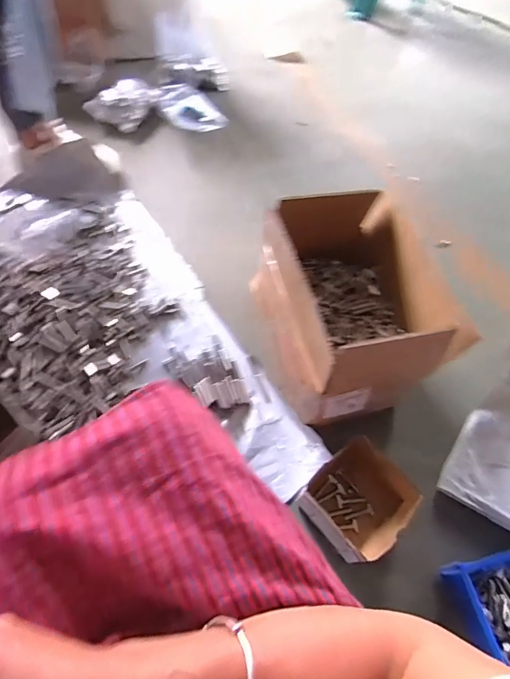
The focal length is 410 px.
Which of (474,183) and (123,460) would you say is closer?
(123,460)

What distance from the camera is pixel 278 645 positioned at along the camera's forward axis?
28.1 centimetres

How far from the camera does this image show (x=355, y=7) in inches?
68.64

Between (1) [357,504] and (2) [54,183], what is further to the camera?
(2) [54,183]

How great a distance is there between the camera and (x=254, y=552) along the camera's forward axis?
34.3 centimetres

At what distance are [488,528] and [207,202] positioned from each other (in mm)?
1042

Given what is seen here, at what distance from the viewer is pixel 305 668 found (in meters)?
0.27

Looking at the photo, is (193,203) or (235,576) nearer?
(235,576)

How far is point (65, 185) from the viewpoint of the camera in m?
1.04

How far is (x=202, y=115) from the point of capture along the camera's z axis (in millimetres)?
1150

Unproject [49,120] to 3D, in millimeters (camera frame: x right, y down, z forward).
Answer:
(-479, -511, 950)

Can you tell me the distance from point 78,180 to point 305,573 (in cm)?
103.5

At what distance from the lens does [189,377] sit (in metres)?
0.80

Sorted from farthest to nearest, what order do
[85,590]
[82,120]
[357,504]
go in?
[82,120]
[357,504]
[85,590]

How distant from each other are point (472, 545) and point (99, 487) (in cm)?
69.2

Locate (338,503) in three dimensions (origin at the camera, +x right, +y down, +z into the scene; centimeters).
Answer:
(14.7, 28.9, 71.8)

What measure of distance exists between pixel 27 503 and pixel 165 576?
0.409ft

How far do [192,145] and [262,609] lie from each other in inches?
46.42

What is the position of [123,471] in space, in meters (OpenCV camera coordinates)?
(-0.112, 0.113, 0.349)

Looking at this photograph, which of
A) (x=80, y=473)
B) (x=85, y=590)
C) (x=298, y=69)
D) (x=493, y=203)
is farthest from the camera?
(x=298, y=69)

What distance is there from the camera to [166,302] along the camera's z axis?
0.90 meters

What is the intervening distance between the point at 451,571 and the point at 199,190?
108.5cm

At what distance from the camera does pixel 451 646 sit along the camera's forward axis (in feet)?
0.94
